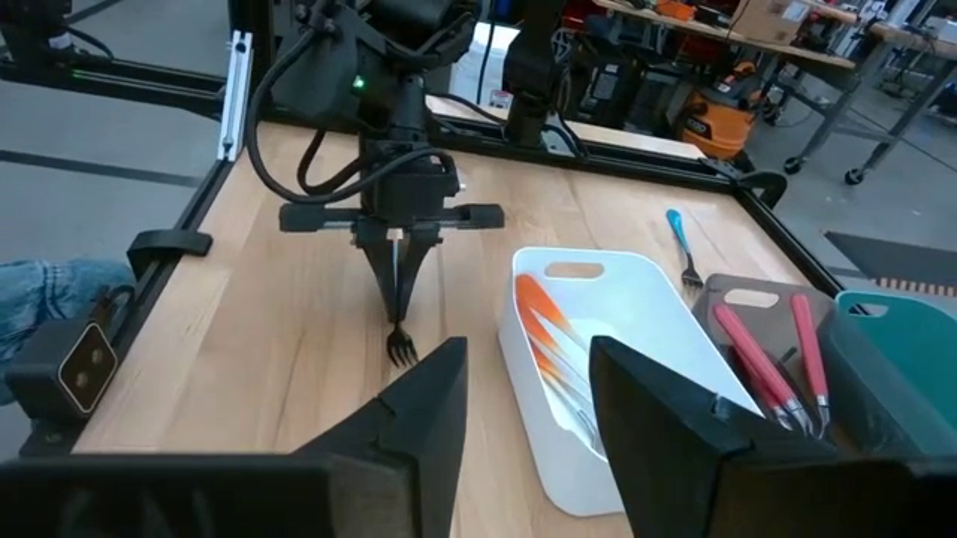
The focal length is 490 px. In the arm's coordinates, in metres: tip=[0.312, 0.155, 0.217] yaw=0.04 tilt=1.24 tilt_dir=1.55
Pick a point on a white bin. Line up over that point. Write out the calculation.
White bin: pixel (622, 305)
Going straight down, the gripper lands: below the picture
Offset right in the picture ≈ 0.158 m
Offset up in the picture ≈ 0.251 m
Picture right, in the arm's axes = (cos(yaw), sin(yaw)) = (cos(0.04), sin(0.04)) = (0.999, 0.040)
Picture up, in the arm's axes = (-sin(yaw), cos(yaw)) = (-0.040, 0.999)
Move = offset right × picture right + offset up × picture up = 0.158 × (0.999, 0.040) + 0.251 × (-0.040, 0.999) = (0.148, 0.257) m
Goal = tip + move = (0.312, 0.155) + (0.148, 0.257) = (0.460, 0.412) m
Distance to move = √(0.148² + 0.257²) = 0.297 m
Lined up to begin with (within 0.02 m)? 0.297 ≥ 0.02, so no
